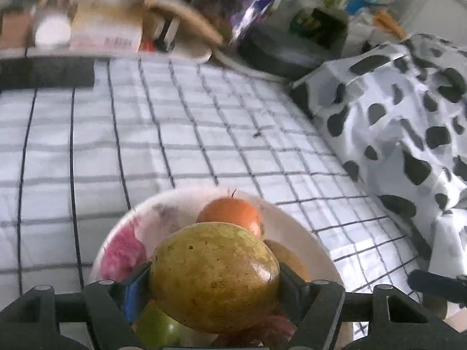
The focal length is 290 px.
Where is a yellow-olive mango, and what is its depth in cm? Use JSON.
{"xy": [215, 277], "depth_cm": 11.1}
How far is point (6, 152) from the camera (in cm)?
21.2
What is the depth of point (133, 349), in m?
0.06
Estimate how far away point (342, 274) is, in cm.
27.4
